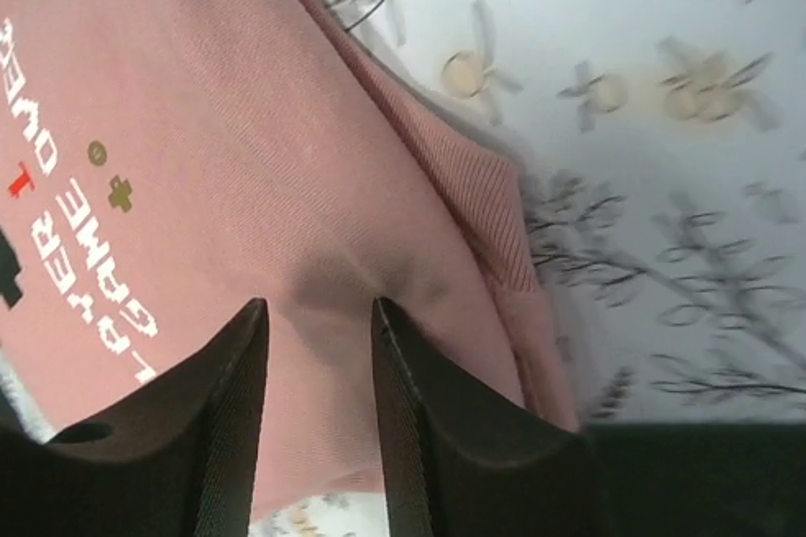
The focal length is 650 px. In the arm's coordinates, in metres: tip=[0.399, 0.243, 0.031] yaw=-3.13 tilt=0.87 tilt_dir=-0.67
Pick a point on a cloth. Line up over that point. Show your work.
Cloth: at (128, 107)
Where the gripper would land: (334, 304)
Offset right in the picture ≈ -0.071 m
Offset up in the picture ≈ 0.038 m
Picture right, in the arm's axes = (cos(yaw), sin(yaw)) = (cos(-3.13), sin(-3.13)) = (-1.000, -0.012)
Picture up, in the arm's axes = (-sin(yaw), cos(yaw)) = (0.012, -1.000)
Move = offset right × picture right + offset up × picture up = -0.071 × (-1.000, -0.012) + 0.038 × (0.012, -1.000) = (0.071, -0.037) m
New position = tip + move = (0.399, 0.243) + (0.071, -0.037) = (0.470, 0.206) m
Length of the move = √(0.071² + (-0.037)²) = 0.080 m
Lined up before moving (within 0.02 m)? 0.080 ≥ 0.02, so no
